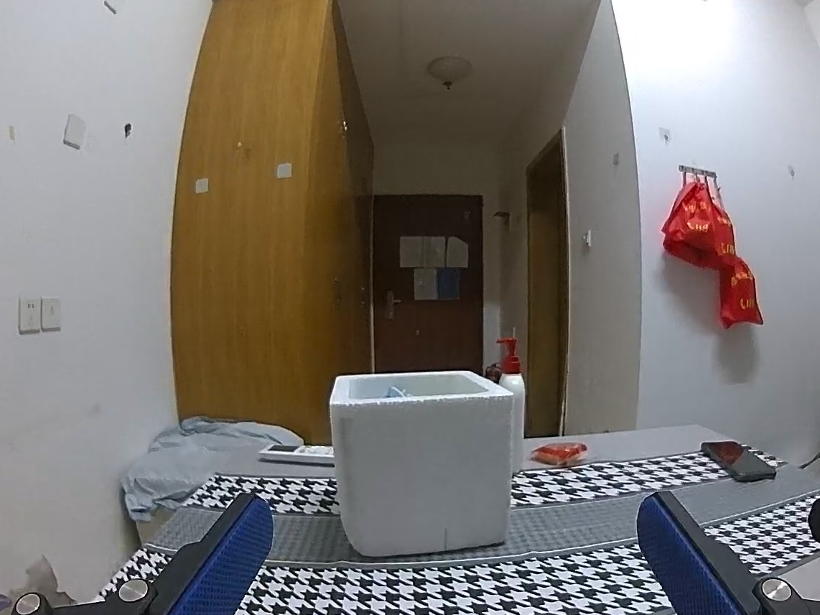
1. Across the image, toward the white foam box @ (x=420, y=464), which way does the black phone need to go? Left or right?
Left.
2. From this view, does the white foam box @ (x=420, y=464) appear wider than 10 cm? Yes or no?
Yes.
